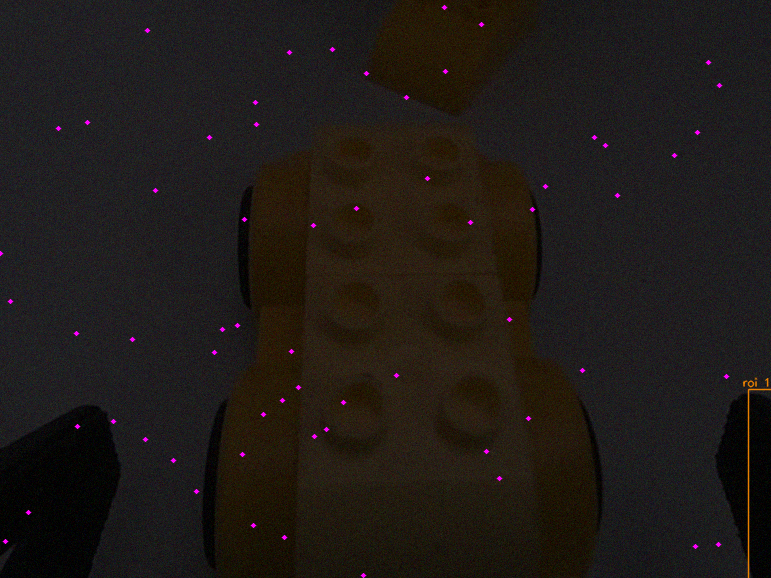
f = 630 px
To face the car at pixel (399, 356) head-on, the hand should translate 0.3cm to the left and 1.2cm up.
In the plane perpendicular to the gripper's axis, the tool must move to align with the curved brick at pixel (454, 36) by 1.1cm to the right and 3.8cm up.
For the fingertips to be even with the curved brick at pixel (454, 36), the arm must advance 11.4cm.
